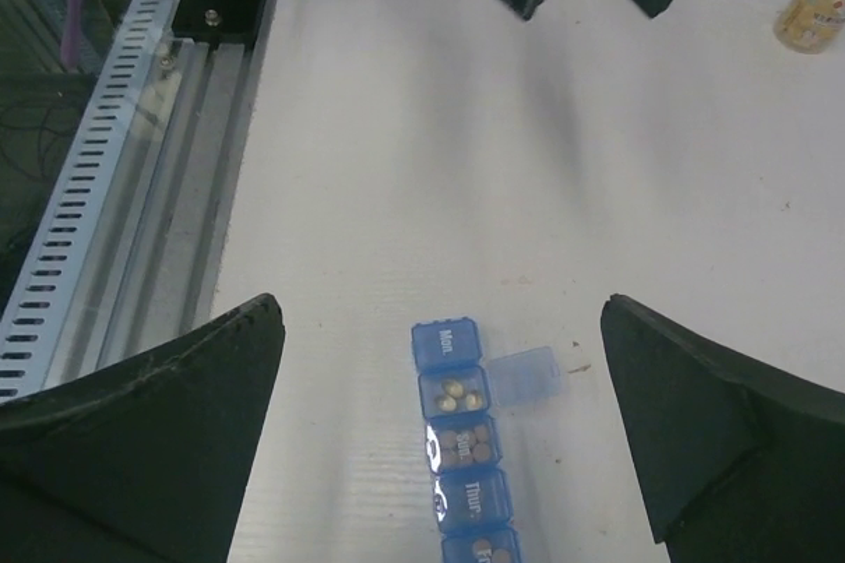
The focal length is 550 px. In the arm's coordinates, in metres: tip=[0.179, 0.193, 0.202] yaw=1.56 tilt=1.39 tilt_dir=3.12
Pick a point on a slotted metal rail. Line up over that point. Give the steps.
Slotted metal rail: pixel (126, 157)
Going straight down, the gripper lands at: (427, 426)
Error right in the picture ≈ -0.228 m
Error up in the picture ≈ 0.193 m
Picture right, in the arm's axes = (cos(yaw), sin(yaw)) = (cos(1.56), sin(1.56)) = (0.011, 1.000)
Picture up, in the arm's axes = (-sin(yaw), cos(yaw)) = (-1.000, 0.011)
Move = error right * picture right + error up * picture up = -0.228 * (0.011, 1.000) + 0.193 * (-1.000, 0.011) = (-0.196, -0.226) m
New position = tip + move = (0.179, 0.193) + (-0.196, -0.226) = (-0.017, -0.033) m
Length of the move = sqrt((-0.196)^2 + (-0.226)^2) = 0.299 m
Lined up to begin with (within 0.02 m)? 0.299 >= 0.02, so no
